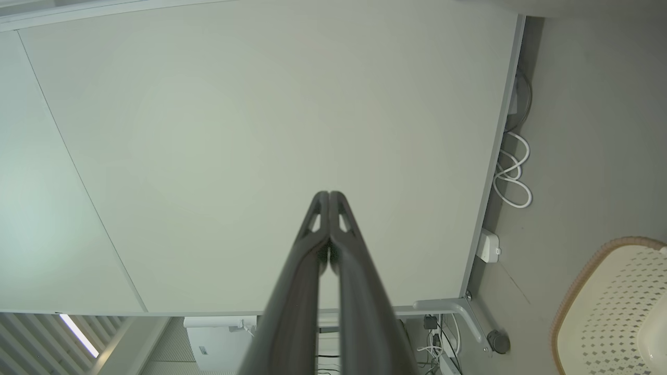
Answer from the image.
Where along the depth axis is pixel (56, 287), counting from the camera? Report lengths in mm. Approx. 875mm
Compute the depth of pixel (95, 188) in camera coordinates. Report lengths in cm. Approx. 69.7cm
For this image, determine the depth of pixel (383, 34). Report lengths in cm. Approx. 54.8cm
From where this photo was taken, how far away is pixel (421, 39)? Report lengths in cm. Approx. 55.4cm
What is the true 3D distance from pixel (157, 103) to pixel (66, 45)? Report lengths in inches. Approx. 9.0in
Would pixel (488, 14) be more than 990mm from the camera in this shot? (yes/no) No
